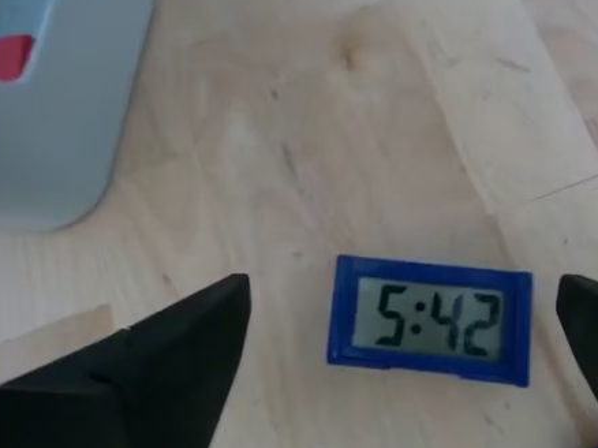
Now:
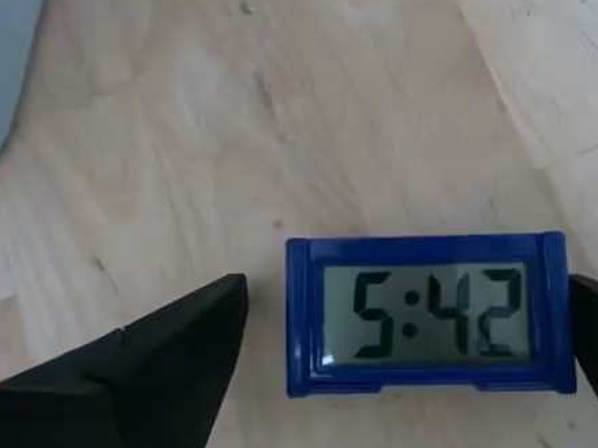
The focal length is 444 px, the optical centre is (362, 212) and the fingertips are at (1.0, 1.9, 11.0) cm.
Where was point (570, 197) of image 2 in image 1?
[512, 236]
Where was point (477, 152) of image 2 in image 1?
[443, 201]
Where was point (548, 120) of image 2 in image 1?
[497, 179]
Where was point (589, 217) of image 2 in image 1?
[526, 252]
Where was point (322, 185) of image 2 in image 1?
[330, 225]
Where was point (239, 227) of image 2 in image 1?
[269, 256]
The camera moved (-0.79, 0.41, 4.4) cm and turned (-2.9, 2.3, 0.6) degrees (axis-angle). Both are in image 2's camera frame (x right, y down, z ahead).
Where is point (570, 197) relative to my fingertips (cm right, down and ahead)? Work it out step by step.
Match in image 1: (512, 236)
Lens distortion: small
Corrected for the turn = (512, 236) rotated by (2.9, -2.3, -0.6) degrees = (492, 212)
Disparity in x = 492 - 570 = -78 px
Pixels from centre = 492 - 362 = 130 px
Depth = (focal length · move right - pixels from centre · move ahead) / disparity = (444 · (-0.79) - 130 · 4.4) / (-78) = (-350.76 - 572) / (-78) = -922.76 / (-78) = 11.8 cm
Right of the camera = (x - centre x) · depth / focal length = (570 - 362) · 11.8 / 444 = 5.5 cm
Down from the camera = (y - centre y) · depth / focal length = (197 - 212) · 11.8 / 444 = -0.4 cm
Offset = (right, down, depth) - fingertips = (5.5, -0.4, 11.8) - (1.0, 1.9, 11.0) = (4.5, -2.3, 0.8) cm
Between the fingers? no
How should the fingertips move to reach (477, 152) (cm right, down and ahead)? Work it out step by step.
Match in image 1: (443, 201)
Lens distortion: small
Corrected for the turn = (443, 201) rotated by (2.9, -2.3, -0.6) degrees = (425, 178)
Disparity in x = 425 - 477 = -52 px
Pixels from centre = 425 - 362 = 63 px
Depth = (focal length · move right - pixels from centre · move ahead) / disparity = (444 · (-0.79) - 63 · 4.4) / (-52) = (-350.76 - 277.2) / (-52) = -627.96 / (-52) = 12.1 cm
Right of the camera = (x - centre x) · depth / focal length = (477 - 362) · 12.1 / 444 = 3.1 cm
Down from the camera = (y - centre y) · depth / focal length = (152 - 212) · 12.1 / 444 = -1.6 cm
Offset = (right, down, depth) - fingertips = (3.1, -1.6, 12.1) - (1.0, 1.9, 11.0) = (2.1, -3.5, 1.1) cm
Between the fingers? no
